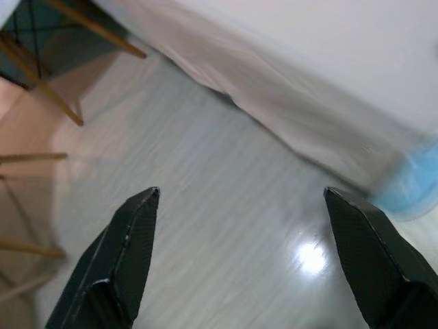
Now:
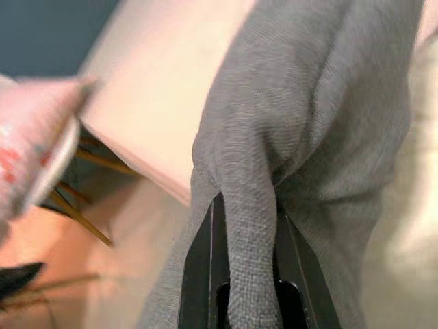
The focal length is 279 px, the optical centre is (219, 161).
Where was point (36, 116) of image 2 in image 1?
out of view
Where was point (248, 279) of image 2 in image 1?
moved
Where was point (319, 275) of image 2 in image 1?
on the gripper
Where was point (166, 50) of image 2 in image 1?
out of view
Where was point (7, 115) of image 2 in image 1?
out of view
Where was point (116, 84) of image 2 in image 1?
out of view
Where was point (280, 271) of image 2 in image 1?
on the gripper
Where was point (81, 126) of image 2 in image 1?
out of view
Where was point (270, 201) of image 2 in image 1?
moved
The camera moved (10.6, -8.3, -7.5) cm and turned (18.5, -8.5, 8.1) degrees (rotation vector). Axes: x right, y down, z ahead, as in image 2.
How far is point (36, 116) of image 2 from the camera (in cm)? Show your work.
Same point in image 1: out of view, so can't triangulate
Depth by eye ~ 84.4 cm
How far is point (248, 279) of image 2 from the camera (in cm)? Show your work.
Same point in image 1: it moved, so can't triangulate
Depth by eye ~ 6.3 cm
